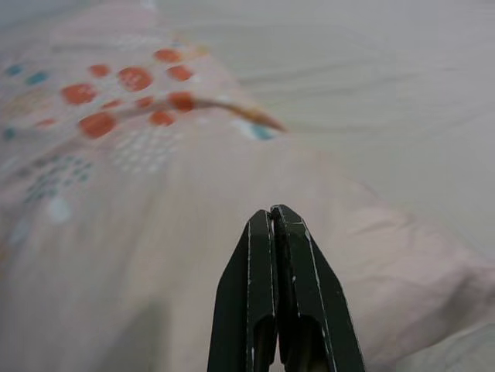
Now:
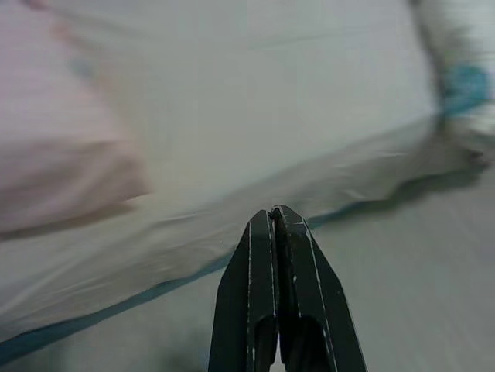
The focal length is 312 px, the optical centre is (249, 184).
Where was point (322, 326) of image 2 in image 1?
on the gripper
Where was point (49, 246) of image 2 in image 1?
out of view
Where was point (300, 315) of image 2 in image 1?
on the gripper
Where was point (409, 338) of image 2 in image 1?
out of view
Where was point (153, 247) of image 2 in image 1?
out of view
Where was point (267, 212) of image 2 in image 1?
on the gripper
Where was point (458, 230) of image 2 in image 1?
out of view
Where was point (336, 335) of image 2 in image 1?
on the gripper
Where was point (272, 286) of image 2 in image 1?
on the gripper
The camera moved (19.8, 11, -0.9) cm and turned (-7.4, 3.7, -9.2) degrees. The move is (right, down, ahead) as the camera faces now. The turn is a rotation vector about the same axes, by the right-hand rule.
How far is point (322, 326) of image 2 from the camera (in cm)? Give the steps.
Same point in image 1: it moves with the camera, so can't triangulate
Depth ≈ 6.3 cm
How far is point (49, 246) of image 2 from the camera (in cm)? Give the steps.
Same point in image 1: out of view, so can't triangulate
Depth ≈ 31.0 cm
